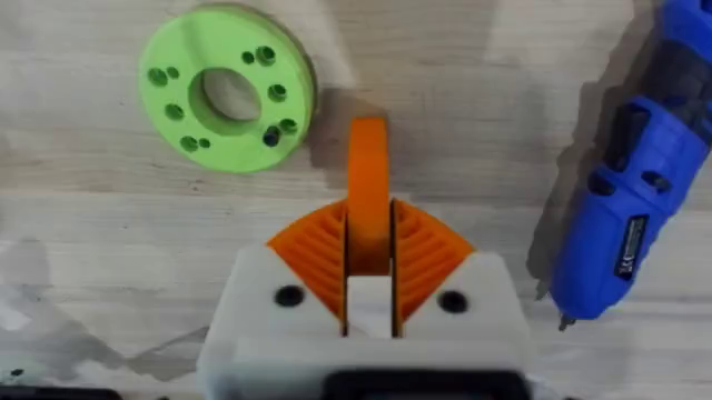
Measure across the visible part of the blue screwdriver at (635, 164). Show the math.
Actual size ≈ 4.5 cm
Edges: (605, 152), (688, 187)
Size in the image = √((688 − 605)² + (187 − 152)²) = 90 px
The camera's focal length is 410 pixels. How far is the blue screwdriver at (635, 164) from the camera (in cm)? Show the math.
Depth = focal length × actual size / size in the image = 410 × 4.5 / 90 = 20.5 cm
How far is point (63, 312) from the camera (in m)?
0.342
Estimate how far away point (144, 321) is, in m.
0.347
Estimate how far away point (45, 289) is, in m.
0.326
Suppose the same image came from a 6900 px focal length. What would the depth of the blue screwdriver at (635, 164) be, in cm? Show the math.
Depth = focal length × actual size / size in the image = 6900 × 4.5 / 90 = 345.0 cm
